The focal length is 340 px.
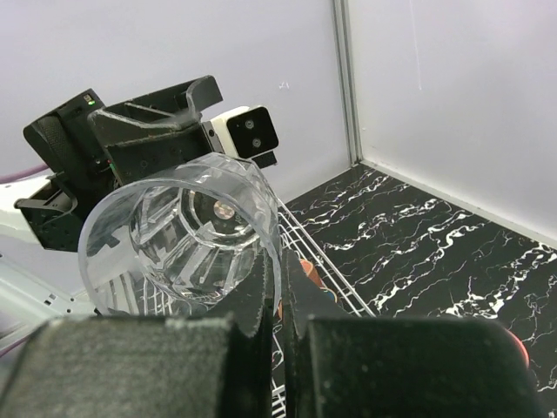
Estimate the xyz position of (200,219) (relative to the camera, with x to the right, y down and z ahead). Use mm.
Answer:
(-44, 4, 183)

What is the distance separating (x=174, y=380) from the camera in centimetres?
3.0

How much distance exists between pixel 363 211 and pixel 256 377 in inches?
31.26

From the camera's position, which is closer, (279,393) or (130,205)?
(279,393)

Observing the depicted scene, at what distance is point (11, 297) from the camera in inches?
17.33

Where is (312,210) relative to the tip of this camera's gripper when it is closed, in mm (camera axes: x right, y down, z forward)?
(80, -26, 718)

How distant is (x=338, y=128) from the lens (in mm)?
985

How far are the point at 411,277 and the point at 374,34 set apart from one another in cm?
55.5

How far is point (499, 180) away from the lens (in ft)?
2.249

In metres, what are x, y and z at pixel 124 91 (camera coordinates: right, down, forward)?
(-0.316, -0.244, 0.677)

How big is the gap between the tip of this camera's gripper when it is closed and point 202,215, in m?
0.056

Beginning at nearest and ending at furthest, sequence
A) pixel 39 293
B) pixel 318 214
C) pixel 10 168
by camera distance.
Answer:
1. pixel 39 293
2. pixel 10 168
3. pixel 318 214

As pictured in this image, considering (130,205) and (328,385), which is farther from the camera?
(130,205)

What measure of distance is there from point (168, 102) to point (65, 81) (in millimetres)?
530

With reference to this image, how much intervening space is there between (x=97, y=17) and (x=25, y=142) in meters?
0.267

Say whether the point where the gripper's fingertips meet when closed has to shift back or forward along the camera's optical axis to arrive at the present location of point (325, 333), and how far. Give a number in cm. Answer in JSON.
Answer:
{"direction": "back", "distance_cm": 11.6}

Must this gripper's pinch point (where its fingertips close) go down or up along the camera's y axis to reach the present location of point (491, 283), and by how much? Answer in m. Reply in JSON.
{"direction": "down", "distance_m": 0.103}

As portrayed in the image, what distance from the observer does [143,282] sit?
15.9cm

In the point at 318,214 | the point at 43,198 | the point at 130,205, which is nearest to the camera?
the point at 130,205

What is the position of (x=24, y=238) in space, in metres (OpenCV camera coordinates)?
(-0.264, 0.026, 0.345)

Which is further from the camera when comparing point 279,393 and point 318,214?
point 318,214

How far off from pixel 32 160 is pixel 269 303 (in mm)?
752

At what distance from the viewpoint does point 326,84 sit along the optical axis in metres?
0.903

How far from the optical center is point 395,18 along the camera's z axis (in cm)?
71.6

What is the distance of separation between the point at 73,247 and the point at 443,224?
0.677 m

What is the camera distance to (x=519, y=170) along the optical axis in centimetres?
64.0

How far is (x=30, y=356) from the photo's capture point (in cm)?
3.2
